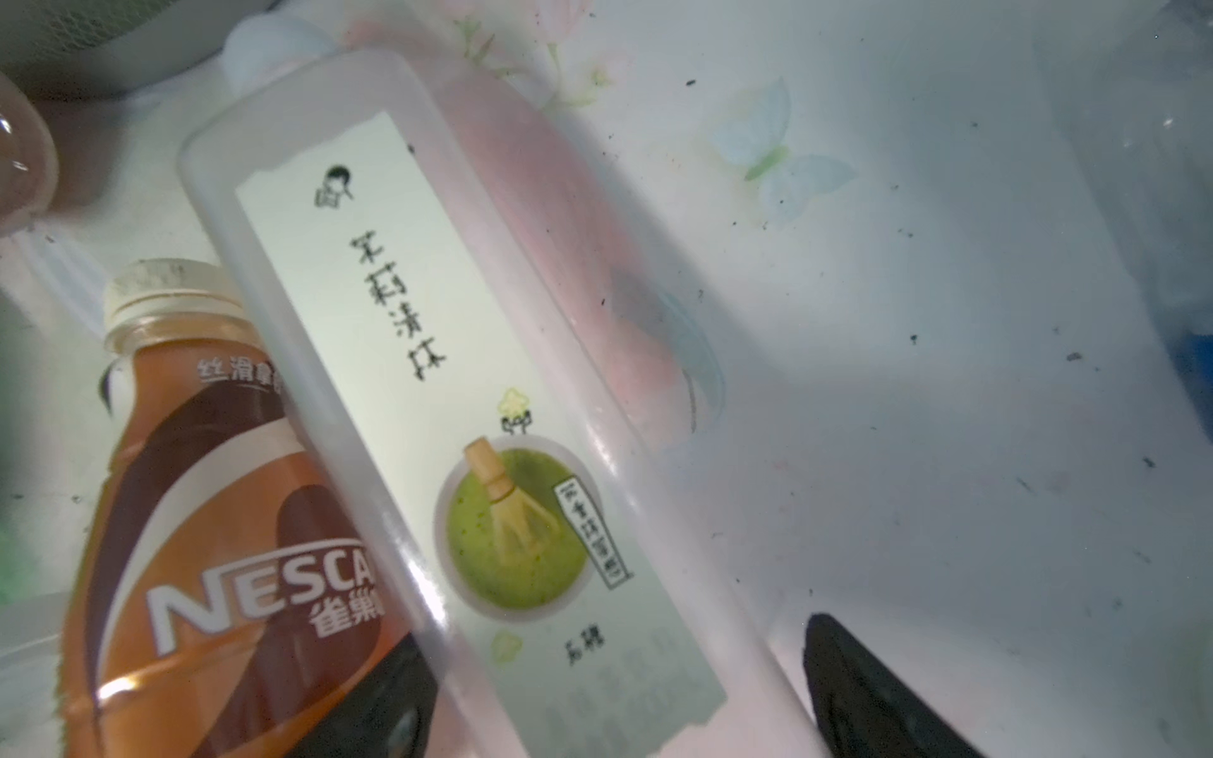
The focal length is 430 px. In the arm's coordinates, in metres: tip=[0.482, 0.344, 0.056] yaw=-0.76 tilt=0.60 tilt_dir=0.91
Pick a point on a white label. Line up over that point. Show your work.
White label: pixel (461, 367)
Going straight down, the gripper lands at: (620, 591)
Offset right in the image ≈ -0.027 m
Offset up in the image ≈ 0.053 m
Image right, in the arm's axes = (cos(yaw), sin(yaw)) = (cos(-0.76), sin(-0.76)) = (0.725, -0.689)
Image up, in the arm's axes = (-sin(yaw), cos(yaw)) = (0.689, 0.725)
Move = offset right * image right + offset up * image up = -0.027 * (0.725, -0.689) + 0.053 * (0.689, 0.725) = (0.017, 0.057) m
Target = tip + move = (0.482, 0.344) + (0.017, 0.057) = (0.499, 0.401) m
Distance to move = sqrt(0.017^2 + 0.057^2) = 0.059 m
Lined up before moving (within 0.02 m)? 0.059 >= 0.02, so no
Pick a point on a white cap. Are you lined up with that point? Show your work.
White cap: pixel (166, 285)
Going straight down, the gripper lands at: (620, 591)
Offset right in the image ≈ -0.121 m
Offset up in the image ≈ 0.081 m
Image right, in the arm's axes = (cos(yaw), sin(yaw)) = (cos(-0.76), sin(-0.76)) = (0.725, -0.689)
Image up, in the arm's axes = (-sin(yaw), cos(yaw)) = (0.689, 0.725)
Move = offset right * image right + offset up * image up = -0.121 * (0.725, -0.689) + 0.081 * (0.689, 0.725) = (-0.032, 0.142) m
Target = tip + move = (0.482, 0.344) + (-0.032, 0.142) = (0.450, 0.486) m
Distance to move = sqrt((-0.032)^2 + 0.142^2) = 0.146 m
Lined up (within 0.02 m)? 0.146 >= 0.02, so no
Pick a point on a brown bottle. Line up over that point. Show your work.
Brown bottle: pixel (237, 640)
Going straight down, the gripper lands at: (620, 591)
Offset right in the image ≈ -0.073 m
Offset up in the image ≈ 0.005 m, ignoring height (the point only appears below the landing spot because of the viewpoint)
Image right, in the arm's axes = (cos(yaw), sin(yaw)) = (cos(-0.76), sin(-0.76)) = (0.725, -0.689)
Image up, in the arm's axes = (-sin(yaw), cos(yaw)) = (0.689, 0.725)
Move = offset right * image right + offset up * image up = -0.073 * (0.725, -0.689) + 0.005 * (0.689, 0.725) = (-0.049, 0.054) m
Target = tip + move = (0.482, 0.344) + (-0.049, 0.054) = (0.433, 0.398) m
Distance to move = sqrt((-0.049)^2 + 0.054^2) = 0.073 m
Lined up before moving (within 0.02 m)? 0.073 >= 0.02, so no
